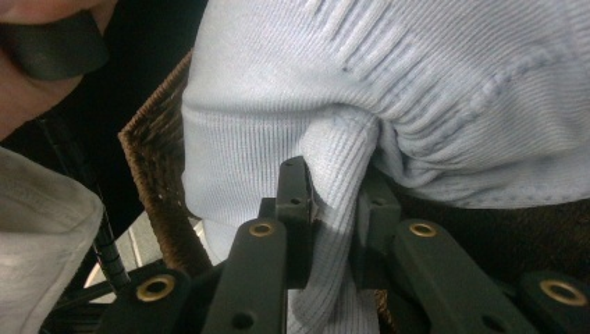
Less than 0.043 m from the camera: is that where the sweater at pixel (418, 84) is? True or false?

false

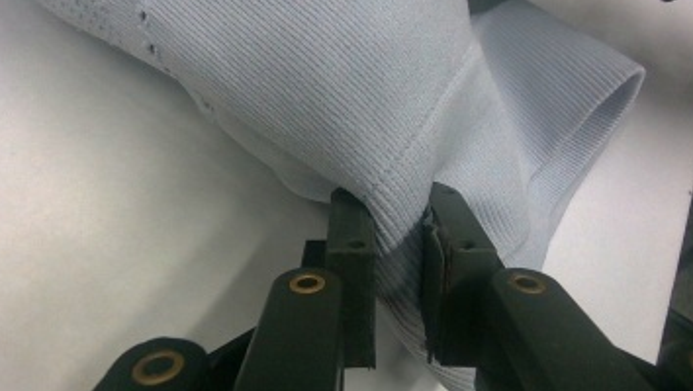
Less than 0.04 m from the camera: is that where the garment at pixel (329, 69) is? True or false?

false

